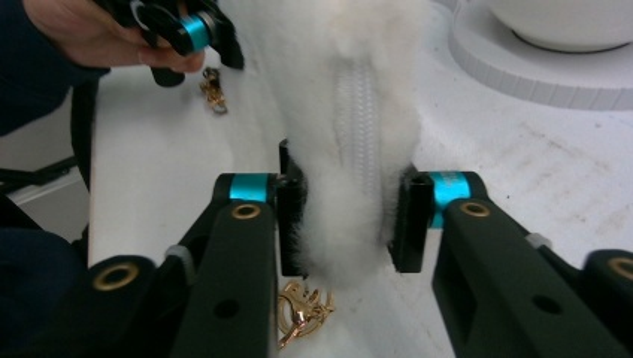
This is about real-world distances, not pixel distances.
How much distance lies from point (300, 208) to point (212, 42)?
4.44 inches

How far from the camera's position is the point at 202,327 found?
46mm

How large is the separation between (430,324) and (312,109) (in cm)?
10.1

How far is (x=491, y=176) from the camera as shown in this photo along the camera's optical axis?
17.0cm

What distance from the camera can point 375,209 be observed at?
0.303 ft

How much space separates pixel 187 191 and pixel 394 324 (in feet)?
0.48

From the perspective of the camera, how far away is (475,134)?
0.19 meters

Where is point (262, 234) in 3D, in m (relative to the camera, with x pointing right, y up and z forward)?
(-0.011, -0.012, 0.066)

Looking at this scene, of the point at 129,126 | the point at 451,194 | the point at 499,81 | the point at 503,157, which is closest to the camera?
the point at 451,194

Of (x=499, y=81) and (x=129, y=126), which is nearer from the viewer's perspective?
(x=499, y=81)

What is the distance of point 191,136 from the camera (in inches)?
9.57

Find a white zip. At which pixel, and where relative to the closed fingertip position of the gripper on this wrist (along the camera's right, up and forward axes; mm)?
[359,112], offset (3, 24, -27)

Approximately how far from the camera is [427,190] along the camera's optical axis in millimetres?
88

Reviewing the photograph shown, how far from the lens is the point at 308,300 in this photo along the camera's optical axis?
143 millimetres

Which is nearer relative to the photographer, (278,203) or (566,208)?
(278,203)

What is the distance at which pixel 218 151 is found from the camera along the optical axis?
22.5 cm

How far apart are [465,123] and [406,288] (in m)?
0.11

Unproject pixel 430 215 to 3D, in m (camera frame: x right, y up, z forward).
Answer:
(0.032, -0.010, 0.089)
